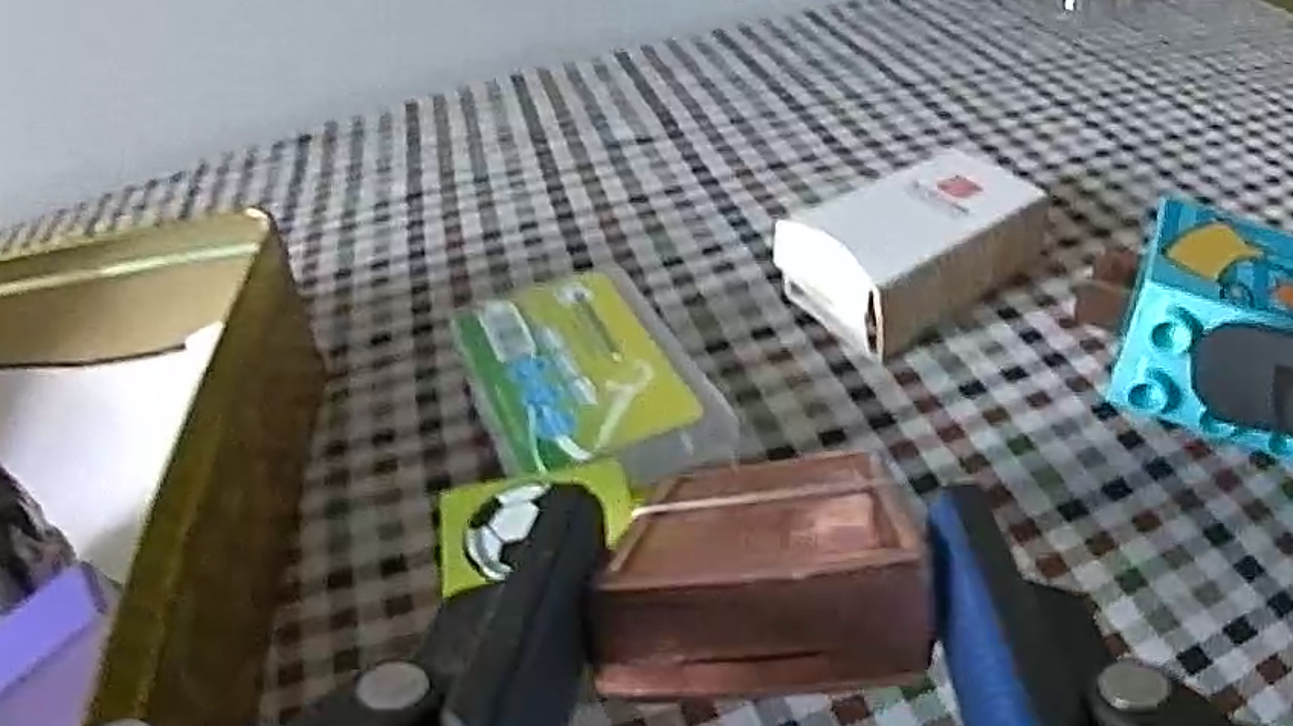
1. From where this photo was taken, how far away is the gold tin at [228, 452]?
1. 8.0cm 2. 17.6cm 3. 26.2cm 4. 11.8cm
2. 17.6cm
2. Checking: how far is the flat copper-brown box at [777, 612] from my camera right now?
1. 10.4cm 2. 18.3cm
1. 10.4cm
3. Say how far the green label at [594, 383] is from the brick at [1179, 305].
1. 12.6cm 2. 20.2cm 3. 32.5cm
1. 12.6cm
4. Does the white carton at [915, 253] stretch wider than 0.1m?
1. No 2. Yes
1. No
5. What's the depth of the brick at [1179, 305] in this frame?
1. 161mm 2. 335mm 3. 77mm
1. 161mm
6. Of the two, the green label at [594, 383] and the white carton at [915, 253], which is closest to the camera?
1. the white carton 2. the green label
2. the green label
